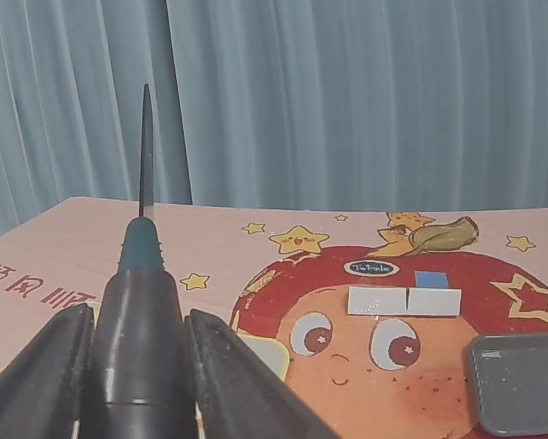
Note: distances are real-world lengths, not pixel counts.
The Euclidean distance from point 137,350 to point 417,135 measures 109 centimeters.
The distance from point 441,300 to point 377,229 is 20 centimeters.
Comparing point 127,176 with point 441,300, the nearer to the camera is point 441,300.
